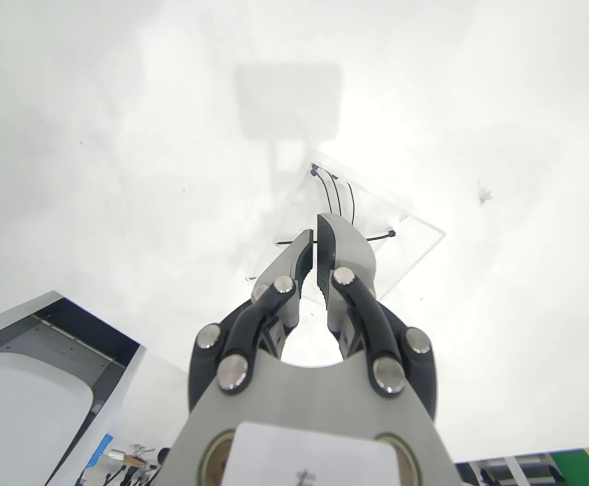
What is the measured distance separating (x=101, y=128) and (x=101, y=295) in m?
0.19

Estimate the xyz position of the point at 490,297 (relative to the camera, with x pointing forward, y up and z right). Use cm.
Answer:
(18.9, -6.5, 16.4)

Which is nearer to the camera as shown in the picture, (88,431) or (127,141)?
(127,141)

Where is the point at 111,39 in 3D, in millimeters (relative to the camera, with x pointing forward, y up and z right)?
(122, 112, -120)

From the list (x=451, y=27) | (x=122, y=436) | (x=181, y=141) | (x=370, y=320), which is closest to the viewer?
(x=370, y=320)

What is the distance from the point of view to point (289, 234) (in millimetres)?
175

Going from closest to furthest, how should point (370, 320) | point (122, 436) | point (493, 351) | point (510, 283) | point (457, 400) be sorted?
point (370, 320), point (510, 283), point (493, 351), point (457, 400), point (122, 436)

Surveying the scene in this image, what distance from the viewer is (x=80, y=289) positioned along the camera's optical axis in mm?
226

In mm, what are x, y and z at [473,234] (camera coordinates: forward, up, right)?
(162, -5, 127)

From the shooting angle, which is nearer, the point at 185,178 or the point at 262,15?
the point at 262,15

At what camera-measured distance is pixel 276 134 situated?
0.14 meters

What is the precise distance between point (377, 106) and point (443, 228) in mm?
104

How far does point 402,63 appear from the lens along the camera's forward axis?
0.384 feet

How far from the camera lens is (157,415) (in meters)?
2.08

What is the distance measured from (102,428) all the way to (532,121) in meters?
0.63

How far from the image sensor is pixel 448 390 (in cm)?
26.1

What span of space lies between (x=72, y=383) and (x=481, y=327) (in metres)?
0.49

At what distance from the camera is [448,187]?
14.7cm

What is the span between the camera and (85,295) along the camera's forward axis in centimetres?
22.9

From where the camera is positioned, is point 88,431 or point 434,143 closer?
point 434,143

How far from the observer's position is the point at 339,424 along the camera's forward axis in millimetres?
49

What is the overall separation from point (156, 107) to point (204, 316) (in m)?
0.21

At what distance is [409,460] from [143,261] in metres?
0.24
